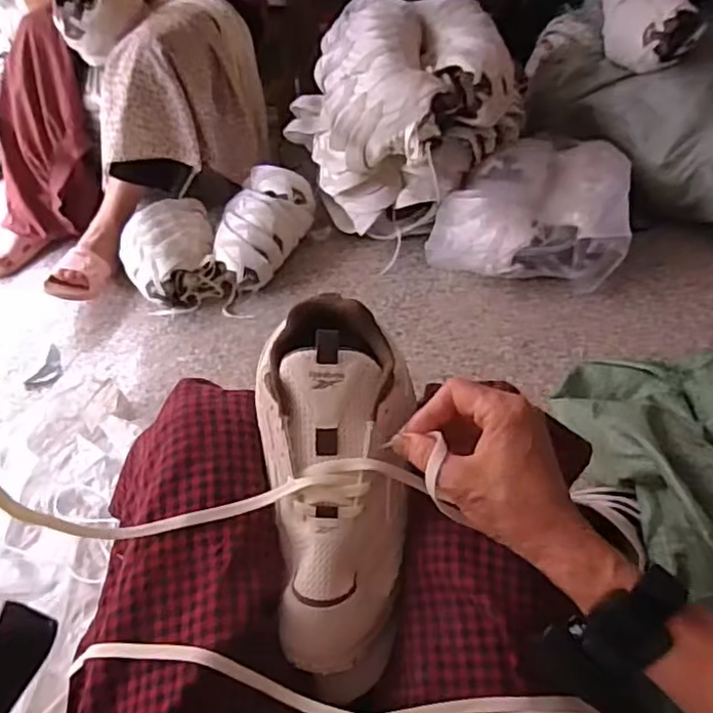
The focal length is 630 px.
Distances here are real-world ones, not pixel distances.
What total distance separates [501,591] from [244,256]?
37.62 inches

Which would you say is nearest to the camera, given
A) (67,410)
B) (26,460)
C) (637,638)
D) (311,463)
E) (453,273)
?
(637,638)

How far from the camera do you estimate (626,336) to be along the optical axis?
3.767ft

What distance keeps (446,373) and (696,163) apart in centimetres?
63.2

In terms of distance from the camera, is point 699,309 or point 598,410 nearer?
point 598,410

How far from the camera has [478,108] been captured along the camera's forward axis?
117.3 centimetres

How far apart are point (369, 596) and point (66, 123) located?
4.087ft

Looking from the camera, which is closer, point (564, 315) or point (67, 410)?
point (67, 410)

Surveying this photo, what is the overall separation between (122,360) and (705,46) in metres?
1.27

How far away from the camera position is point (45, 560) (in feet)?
2.82

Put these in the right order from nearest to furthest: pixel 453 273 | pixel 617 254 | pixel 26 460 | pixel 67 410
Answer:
pixel 26 460, pixel 67 410, pixel 617 254, pixel 453 273

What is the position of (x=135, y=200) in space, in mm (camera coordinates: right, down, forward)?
(-454, -310, 1323)

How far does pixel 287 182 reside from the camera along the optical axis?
1.34 meters

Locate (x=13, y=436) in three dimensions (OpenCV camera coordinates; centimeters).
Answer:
(-56.9, 13.8, 102.4)

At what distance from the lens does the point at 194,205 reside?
53.93 inches

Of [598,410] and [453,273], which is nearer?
[598,410]

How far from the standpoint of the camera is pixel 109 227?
51.35 inches

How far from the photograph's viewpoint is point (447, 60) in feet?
3.94

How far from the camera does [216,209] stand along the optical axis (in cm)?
148.3

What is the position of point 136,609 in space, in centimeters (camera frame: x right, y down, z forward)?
(-14.7, 17.0, 40.3)

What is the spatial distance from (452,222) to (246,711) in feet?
3.33

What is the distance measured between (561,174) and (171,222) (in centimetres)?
77.9

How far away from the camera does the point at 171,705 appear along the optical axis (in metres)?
0.36
